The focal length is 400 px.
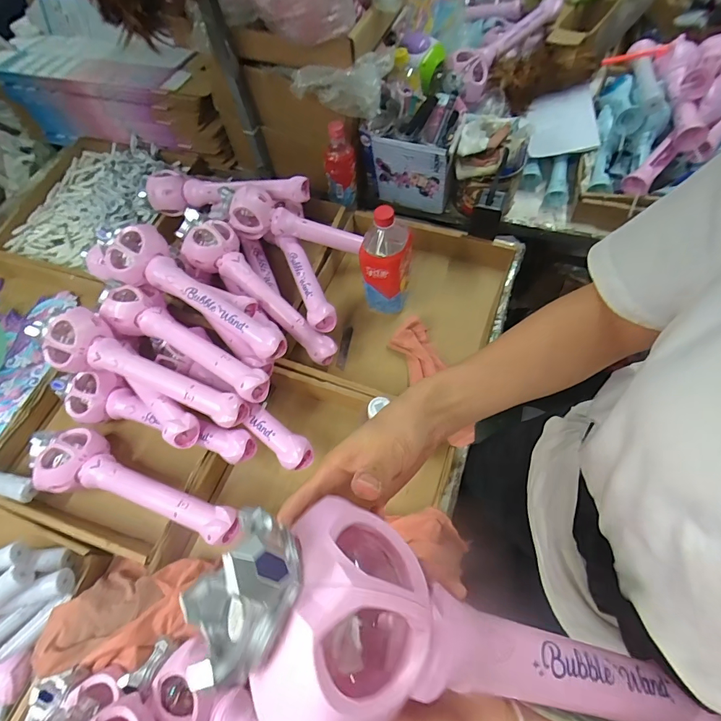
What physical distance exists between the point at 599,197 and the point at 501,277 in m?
0.26

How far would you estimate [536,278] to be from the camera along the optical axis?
107.9 centimetres

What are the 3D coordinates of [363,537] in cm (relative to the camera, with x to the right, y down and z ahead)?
(0.2, 9.2, 20.6)

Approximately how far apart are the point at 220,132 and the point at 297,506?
919 millimetres

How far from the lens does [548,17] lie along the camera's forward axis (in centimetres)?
104.9

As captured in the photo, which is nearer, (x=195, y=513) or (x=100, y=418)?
(x=195, y=513)

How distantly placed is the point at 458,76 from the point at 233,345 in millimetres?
810

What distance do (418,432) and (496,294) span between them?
1.850ft

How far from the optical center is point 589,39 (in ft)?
3.21

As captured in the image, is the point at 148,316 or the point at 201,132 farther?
the point at 201,132

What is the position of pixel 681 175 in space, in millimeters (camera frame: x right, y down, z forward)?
(676, -389, 816)

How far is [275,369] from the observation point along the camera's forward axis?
0.67m

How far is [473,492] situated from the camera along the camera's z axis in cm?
61.2

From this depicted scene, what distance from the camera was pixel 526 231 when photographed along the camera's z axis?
86.1 cm

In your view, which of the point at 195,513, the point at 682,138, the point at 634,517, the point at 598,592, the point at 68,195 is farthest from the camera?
the point at 68,195

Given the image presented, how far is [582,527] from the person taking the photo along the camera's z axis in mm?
362

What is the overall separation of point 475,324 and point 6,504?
0.81 meters

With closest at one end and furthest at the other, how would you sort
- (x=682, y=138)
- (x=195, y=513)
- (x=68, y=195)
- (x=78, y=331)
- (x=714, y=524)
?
1. (x=714, y=524)
2. (x=195, y=513)
3. (x=78, y=331)
4. (x=682, y=138)
5. (x=68, y=195)

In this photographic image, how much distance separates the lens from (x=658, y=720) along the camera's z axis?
256 millimetres

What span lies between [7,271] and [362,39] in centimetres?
87.3

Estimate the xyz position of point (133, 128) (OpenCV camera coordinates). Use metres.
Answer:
(-0.532, -0.544, 0.927)

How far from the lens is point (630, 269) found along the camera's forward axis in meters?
0.27

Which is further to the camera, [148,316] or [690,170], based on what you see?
[690,170]
